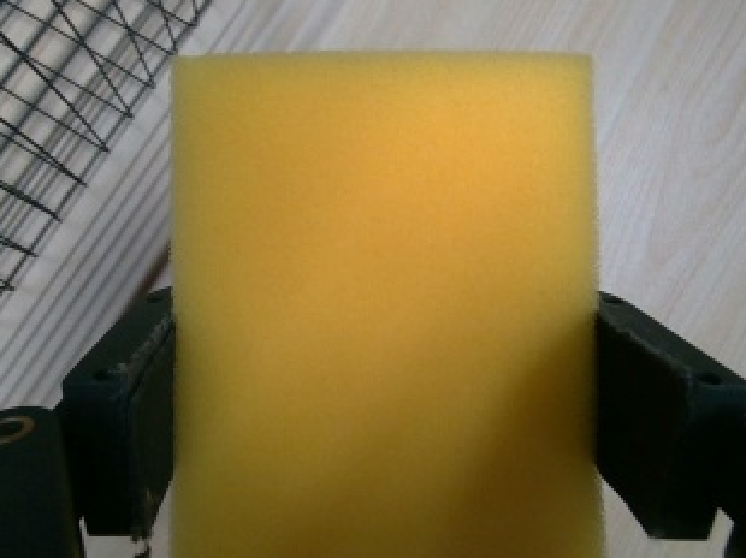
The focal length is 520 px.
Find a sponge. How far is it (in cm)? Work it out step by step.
Location: (379, 318)
Opposite edges: (174, 311), (593, 311)
Apparent span = 593 - 174 = 419 px
True span ≈ 6.5 cm
Depth = focal length · true span / apparent span = 520 · 6.5 / 419 = 8.1 cm
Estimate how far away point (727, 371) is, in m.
0.07
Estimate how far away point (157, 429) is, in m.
0.07
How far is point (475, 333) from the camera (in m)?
0.08
